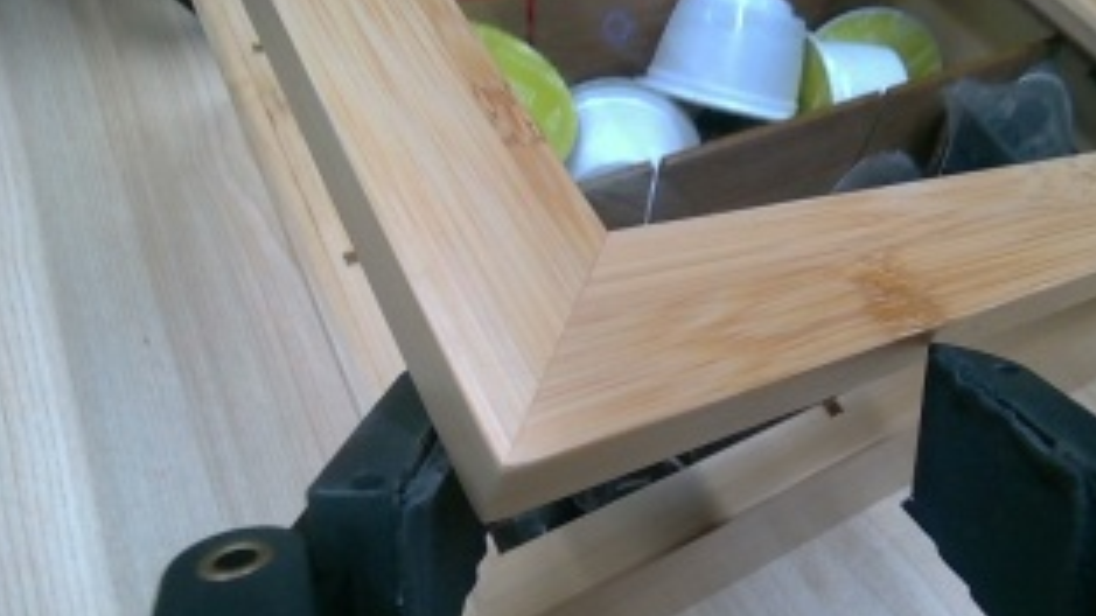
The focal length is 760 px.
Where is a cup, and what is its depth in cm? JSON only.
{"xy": [730, 50], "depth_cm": 21.0}
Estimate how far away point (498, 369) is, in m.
0.075
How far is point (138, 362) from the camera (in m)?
0.212
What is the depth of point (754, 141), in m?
0.185
